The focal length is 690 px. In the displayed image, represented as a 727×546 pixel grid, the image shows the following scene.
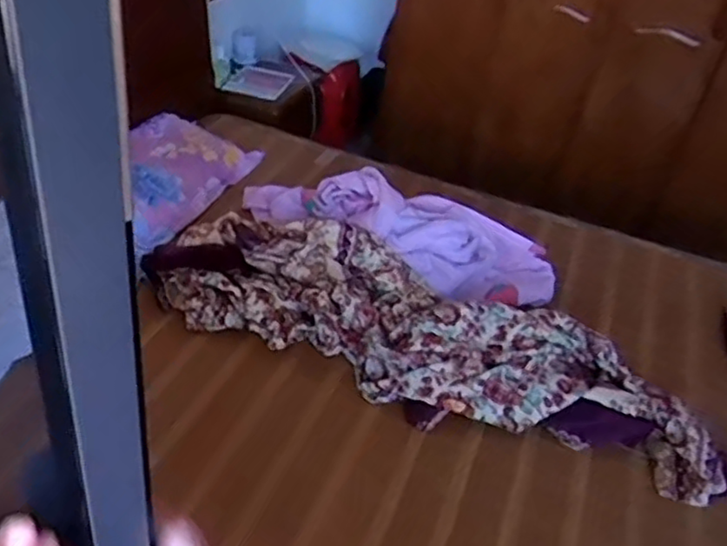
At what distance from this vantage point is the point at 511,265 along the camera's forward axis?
1.794 m

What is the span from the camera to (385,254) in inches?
65.87

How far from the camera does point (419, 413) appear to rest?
1405mm

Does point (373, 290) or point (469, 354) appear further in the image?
point (373, 290)

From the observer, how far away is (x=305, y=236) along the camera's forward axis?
1.641m

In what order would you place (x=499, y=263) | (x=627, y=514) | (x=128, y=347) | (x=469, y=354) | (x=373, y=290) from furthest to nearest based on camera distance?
(x=499, y=263)
(x=373, y=290)
(x=469, y=354)
(x=627, y=514)
(x=128, y=347)

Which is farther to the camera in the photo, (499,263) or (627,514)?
(499,263)

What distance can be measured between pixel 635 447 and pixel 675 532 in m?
0.164

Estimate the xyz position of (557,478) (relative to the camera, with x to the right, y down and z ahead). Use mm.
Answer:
(373, 397, 1348)

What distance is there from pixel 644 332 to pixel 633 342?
3.6 centimetres

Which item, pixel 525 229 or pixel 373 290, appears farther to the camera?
pixel 525 229

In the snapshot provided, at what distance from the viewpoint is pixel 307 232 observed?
5.393 feet

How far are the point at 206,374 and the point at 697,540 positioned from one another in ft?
3.385

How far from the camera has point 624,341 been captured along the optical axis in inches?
70.44

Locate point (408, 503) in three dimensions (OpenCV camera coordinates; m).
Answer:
(0.090, 0.464, 1.393)

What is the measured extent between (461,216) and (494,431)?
1.981 ft

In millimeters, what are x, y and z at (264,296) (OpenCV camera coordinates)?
(-222, 53, 1533)

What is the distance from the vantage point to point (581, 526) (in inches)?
51.20

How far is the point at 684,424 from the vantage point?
4.605 feet

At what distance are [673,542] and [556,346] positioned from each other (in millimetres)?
419

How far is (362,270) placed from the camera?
1633 millimetres

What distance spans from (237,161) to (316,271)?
60.3 centimetres

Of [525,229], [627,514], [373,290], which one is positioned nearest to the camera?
[627,514]
